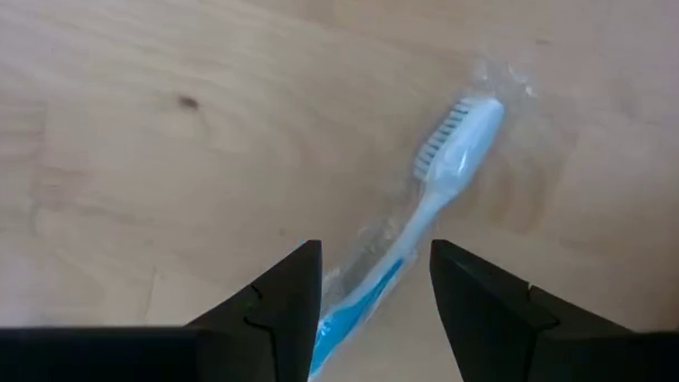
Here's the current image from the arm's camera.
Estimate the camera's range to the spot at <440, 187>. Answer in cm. About 11.9 centimeters
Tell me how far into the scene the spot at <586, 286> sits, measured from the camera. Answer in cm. About 13.3 centimeters
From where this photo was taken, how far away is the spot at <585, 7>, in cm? About 11.2 centimeters
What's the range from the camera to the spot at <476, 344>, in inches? About 3.1 inches
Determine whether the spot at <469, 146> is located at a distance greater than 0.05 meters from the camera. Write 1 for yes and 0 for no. 1
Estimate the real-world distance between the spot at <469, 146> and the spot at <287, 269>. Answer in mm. About 71 millimeters
